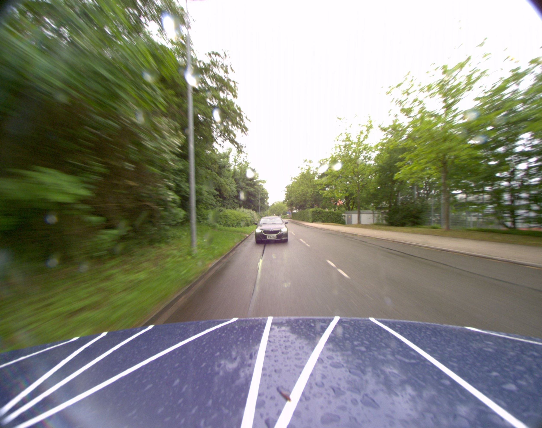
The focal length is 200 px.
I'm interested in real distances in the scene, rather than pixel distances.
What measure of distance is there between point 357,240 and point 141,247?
11297 millimetres

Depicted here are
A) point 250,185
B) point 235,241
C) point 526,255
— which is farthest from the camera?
point 250,185

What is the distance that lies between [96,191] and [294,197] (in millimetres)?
45140

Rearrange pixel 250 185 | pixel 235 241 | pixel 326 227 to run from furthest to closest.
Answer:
pixel 250 185, pixel 326 227, pixel 235 241

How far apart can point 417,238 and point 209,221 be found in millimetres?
15639

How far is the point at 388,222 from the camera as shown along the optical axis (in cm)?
1924

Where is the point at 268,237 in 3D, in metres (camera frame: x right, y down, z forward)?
(-0.12, 1.25, 10.59)

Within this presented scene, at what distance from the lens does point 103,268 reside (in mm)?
5301

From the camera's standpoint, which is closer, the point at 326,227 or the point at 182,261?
the point at 182,261

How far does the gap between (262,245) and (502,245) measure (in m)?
10.9

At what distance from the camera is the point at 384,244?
10.7 meters

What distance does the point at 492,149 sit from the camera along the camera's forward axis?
1055cm

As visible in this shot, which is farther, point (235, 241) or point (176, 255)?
point (235, 241)

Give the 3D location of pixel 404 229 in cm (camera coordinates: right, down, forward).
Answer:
(1091, 128, 1613)

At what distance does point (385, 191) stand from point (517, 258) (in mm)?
12462

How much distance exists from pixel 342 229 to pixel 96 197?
1906 centimetres

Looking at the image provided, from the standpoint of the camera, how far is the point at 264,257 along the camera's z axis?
7946 mm

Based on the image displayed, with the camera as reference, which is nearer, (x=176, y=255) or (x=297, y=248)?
(x=176, y=255)

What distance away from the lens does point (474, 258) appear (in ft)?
23.4

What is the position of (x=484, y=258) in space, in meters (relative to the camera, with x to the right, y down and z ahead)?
(7.57, 1.57, 7.00)

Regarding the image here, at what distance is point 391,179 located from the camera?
780 inches

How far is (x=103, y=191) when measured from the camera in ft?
13.9

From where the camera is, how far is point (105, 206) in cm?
403
